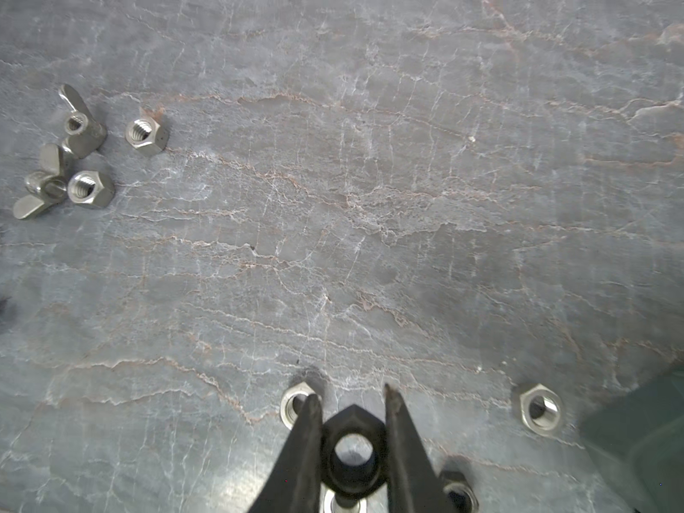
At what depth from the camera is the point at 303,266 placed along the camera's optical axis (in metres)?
0.20

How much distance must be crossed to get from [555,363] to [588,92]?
0.18m

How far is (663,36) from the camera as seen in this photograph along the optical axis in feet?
0.67

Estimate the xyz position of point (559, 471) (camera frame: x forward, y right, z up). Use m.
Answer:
(0.165, 0.125, -0.115)

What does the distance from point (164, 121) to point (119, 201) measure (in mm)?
66

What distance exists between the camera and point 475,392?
176mm

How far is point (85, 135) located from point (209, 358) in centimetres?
17.9

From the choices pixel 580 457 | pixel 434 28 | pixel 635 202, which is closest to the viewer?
pixel 580 457

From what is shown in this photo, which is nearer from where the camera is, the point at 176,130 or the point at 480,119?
the point at 480,119

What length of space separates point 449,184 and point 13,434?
32.3 centimetres

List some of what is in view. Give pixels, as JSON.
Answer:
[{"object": "black hex nut", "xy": [352, 448]}]

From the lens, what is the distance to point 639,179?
0.614 ft

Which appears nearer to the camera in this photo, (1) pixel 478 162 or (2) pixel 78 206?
(1) pixel 478 162

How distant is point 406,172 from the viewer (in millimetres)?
203

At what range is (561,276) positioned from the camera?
0.18 m

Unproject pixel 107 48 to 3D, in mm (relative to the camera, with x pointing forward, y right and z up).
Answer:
(245, -196, 163)

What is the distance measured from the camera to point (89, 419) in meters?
0.20

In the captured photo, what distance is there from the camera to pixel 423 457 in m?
0.07
